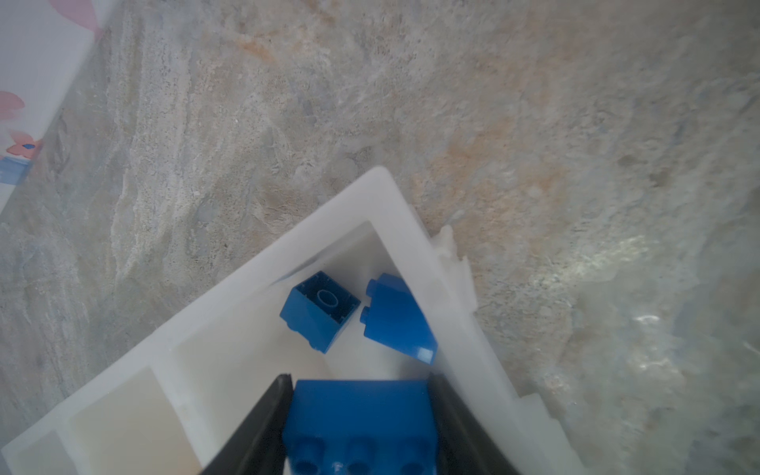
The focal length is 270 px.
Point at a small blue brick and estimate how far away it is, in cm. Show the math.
Location: (320, 305)
Endpoints: (299, 333), (338, 283)
Size in the image = sqrt((338 - 299)^2 + (333 - 283)^2) = 63 px
True size: about 3.4 cm
Depth = focal length * true size / size in the image = 270 * 3.4 / 63 = 14.6 cm
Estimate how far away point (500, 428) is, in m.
0.07
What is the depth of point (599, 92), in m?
0.11
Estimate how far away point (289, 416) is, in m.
0.08
